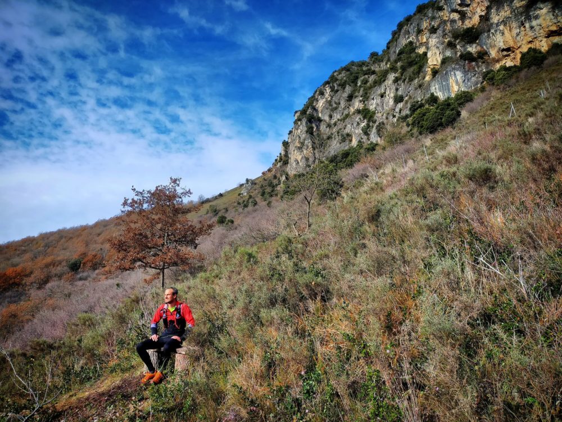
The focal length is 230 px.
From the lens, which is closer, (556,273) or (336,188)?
(556,273)

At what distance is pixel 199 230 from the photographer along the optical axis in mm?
10820

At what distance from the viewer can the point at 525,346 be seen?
1.85 metres

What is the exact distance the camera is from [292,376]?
8.32 feet

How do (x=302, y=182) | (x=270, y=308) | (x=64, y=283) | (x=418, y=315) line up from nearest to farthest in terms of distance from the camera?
(x=418, y=315) → (x=270, y=308) → (x=302, y=182) → (x=64, y=283)

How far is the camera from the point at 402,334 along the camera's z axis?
241 cm

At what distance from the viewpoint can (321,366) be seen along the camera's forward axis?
2523 mm

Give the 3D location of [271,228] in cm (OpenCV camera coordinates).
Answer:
(-47, 85, 1108)

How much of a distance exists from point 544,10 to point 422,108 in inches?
452

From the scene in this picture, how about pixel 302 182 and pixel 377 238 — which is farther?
pixel 302 182

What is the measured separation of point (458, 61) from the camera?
26.7 meters

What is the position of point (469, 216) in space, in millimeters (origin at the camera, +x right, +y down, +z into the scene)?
(3115, 88, 3799)

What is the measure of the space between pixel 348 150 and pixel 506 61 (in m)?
19.9

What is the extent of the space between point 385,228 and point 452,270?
220 centimetres

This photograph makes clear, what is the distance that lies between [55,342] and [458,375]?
10248 mm

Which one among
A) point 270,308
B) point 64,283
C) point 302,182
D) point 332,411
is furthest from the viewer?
point 64,283

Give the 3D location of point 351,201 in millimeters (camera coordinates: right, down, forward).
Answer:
(2588, -340, 8438)

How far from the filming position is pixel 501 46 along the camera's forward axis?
2417 cm

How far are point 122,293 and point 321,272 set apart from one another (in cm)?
1197

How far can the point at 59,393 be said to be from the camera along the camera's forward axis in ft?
15.0

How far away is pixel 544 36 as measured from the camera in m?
21.3

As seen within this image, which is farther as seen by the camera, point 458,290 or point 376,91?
point 376,91

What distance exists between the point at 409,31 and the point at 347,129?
716 inches
